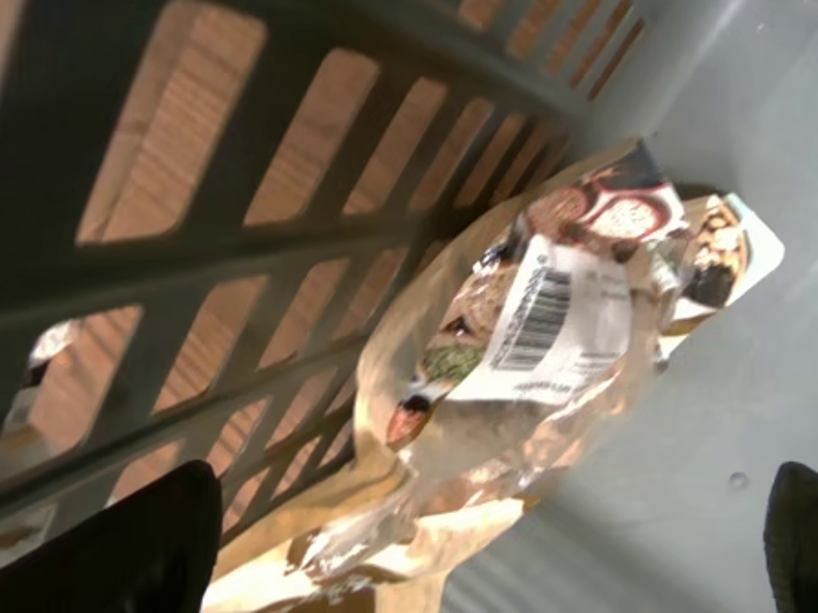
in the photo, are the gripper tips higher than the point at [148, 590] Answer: yes
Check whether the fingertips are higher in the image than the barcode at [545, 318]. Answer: no
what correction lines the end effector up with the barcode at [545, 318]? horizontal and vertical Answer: right by 14 mm and up by 11 mm
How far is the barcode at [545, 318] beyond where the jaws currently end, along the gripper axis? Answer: 40 mm
